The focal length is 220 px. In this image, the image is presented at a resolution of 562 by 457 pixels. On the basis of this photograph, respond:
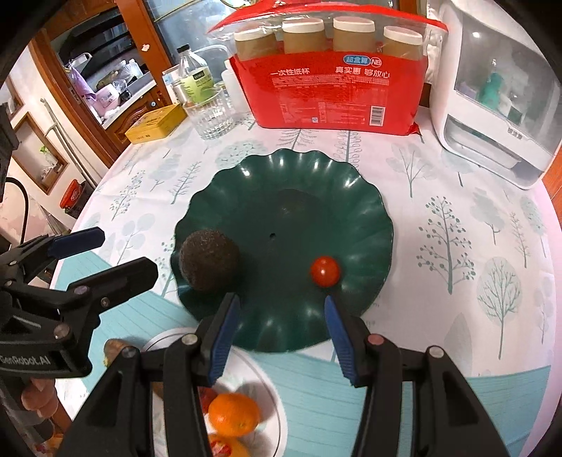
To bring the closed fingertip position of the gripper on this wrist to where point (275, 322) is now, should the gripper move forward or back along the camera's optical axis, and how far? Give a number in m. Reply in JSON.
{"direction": "forward", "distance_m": 0.059}

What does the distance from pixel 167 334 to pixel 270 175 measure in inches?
9.33

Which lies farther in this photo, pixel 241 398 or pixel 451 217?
pixel 451 217

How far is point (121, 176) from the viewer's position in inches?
15.87

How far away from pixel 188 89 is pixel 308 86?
32.4cm

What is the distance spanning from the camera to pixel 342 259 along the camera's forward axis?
0.21m

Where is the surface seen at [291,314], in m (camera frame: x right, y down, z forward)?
(0.008, 0.067, 0.192)

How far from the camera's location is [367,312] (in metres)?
0.19

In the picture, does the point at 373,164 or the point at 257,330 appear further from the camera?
the point at 373,164

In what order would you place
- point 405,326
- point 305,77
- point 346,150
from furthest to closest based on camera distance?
point 346,150, point 305,77, point 405,326

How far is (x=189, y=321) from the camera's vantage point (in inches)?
8.38

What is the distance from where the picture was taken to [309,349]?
0.18 meters

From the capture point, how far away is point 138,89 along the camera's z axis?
0.97 metres

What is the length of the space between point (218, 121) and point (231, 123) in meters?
0.03

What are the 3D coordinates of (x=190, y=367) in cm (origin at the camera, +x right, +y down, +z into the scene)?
(-3.3, 4.6, 6.4)

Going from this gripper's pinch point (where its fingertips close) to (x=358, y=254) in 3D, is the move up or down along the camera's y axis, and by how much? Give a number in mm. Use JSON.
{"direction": "up", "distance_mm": 24}

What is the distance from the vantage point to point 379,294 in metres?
0.19

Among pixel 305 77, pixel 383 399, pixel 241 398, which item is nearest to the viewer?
pixel 383 399

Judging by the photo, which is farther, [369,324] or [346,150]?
[346,150]

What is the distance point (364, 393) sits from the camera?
0.490ft

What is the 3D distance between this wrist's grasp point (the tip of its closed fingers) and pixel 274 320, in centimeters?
7.1

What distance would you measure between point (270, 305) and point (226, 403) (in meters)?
0.10

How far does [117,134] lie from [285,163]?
1.36 meters

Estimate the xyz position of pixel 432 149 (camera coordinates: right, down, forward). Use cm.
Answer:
(24.7, -15.1, 26.5)

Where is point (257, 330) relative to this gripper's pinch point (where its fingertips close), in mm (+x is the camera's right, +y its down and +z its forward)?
(-23, 44, 53)

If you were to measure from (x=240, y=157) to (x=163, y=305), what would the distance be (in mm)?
248

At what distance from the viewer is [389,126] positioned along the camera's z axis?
0.28 metres
